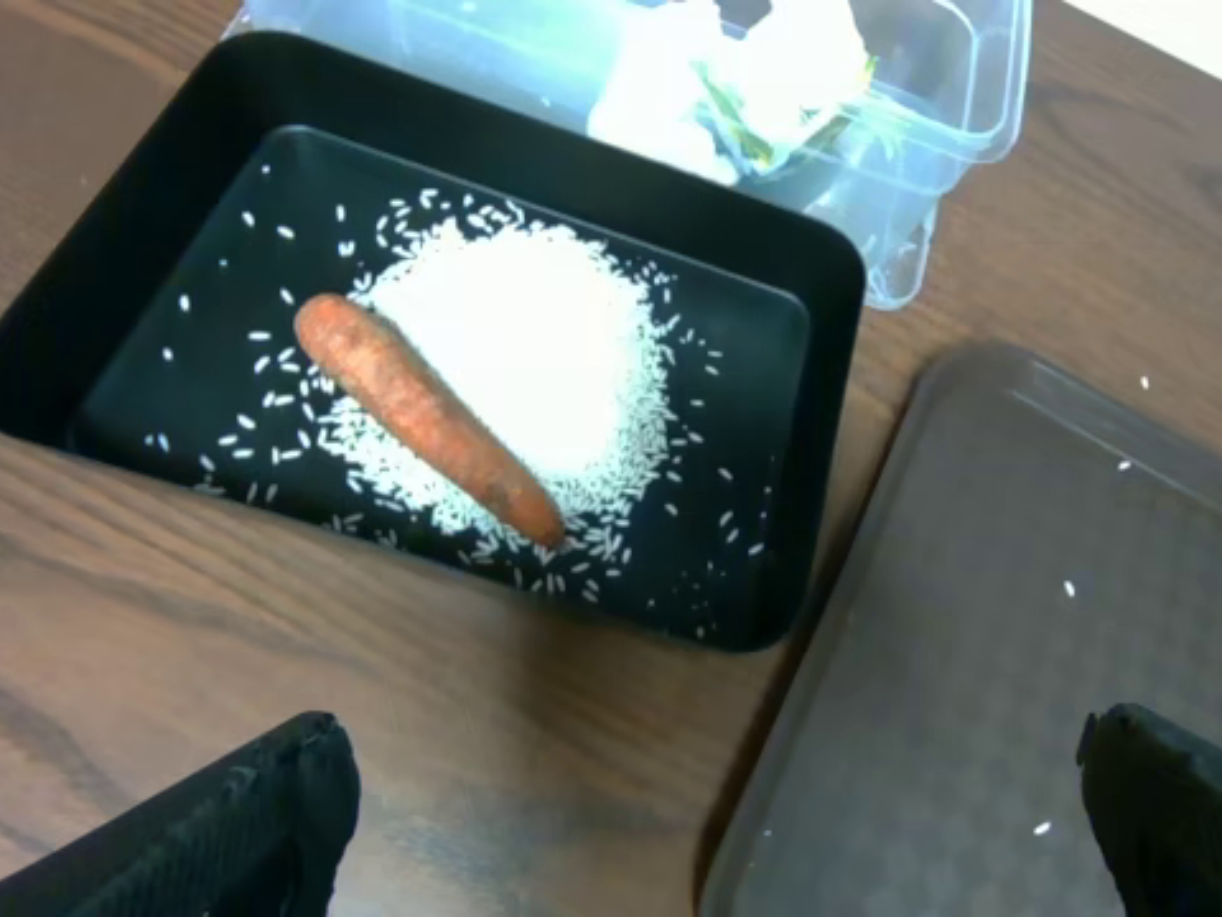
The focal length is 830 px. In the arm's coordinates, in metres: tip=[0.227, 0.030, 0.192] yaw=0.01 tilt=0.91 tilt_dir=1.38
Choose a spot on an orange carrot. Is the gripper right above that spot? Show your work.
Orange carrot: pixel (355, 345)
Spot straight below the gripper: (558, 808)
Gap right in the image ≈ -0.086 m
Gap up in the image ≈ 0.151 m
Image right, in the arm's axes = (cos(yaw), sin(yaw)) = (cos(0.01), sin(0.01)) = (1.000, 0.010)
Image up, in the arm's axes = (-sin(yaw), cos(yaw)) = (-0.010, 1.000)
Move = gap right × image right + gap up × image up = -0.086 × (1.000, 0.010) + 0.151 × (-0.010, 1.000) = (-0.088, 0.150) m
New position = tip + move = (0.227, 0.030) + (-0.088, 0.150) = (0.139, 0.180) m
Length of the move = √((-0.088)² + 0.150²) = 0.174 m
Lined up (within 0.02 m)? 0.174 ≥ 0.02, so no
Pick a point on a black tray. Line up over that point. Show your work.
Black tray: pixel (296, 131)
Spot straight below the gripper: (558, 808)
Gap right in the image ≈ -0.136 m
Gap up in the image ≈ 0.270 m
Image right, in the arm's axes = (cos(yaw), sin(yaw)) = (cos(0.01), sin(0.01)) = (1.000, 0.010)
Image up, in the arm's axes = (-sin(yaw), cos(yaw)) = (-0.010, 1.000)
Move = gap right × image right + gap up × image up = -0.136 × (1.000, 0.010) + 0.270 × (-0.010, 1.000) = (-0.139, 0.269) m
New position = tip + move = (0.227, 0.030) + (-0.139, 0.269) = (0.088, 0.299) m
Length of the move = √((-0.139)² + 0.269²) = 0.303 m
Already lined up (within 0.02 m)? 0.303 ≥ 0.02, so no
